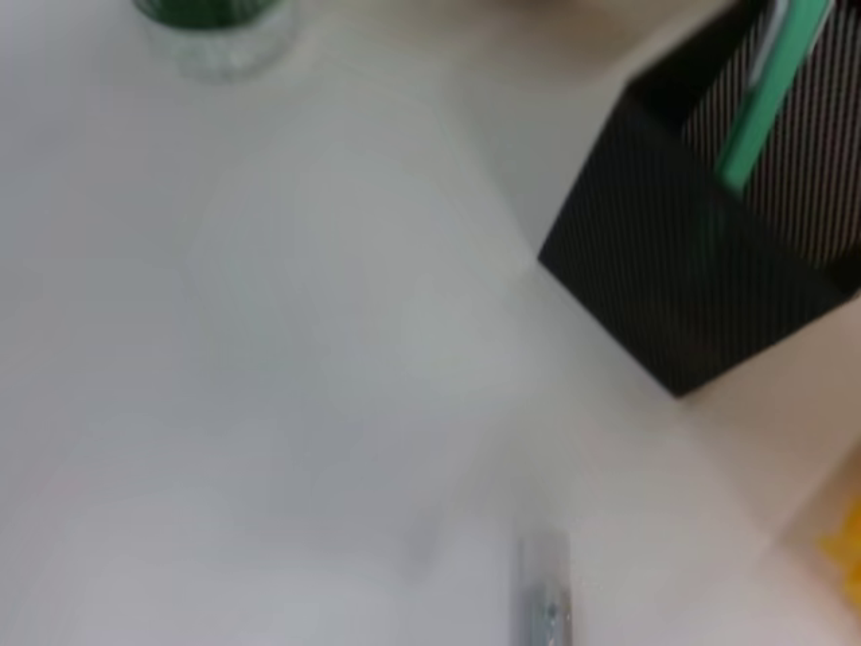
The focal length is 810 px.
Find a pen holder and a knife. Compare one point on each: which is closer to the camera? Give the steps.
Pen holder: at (673, 283), depth ≈ 22.7 cm
Knife: at (545, 613), depth ≈ 25.6 cm
Compare the depths: 22.7 < 25.6
Closer: pen holder
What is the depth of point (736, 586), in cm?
26.3
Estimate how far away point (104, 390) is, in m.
0.27
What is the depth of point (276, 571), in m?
0.26
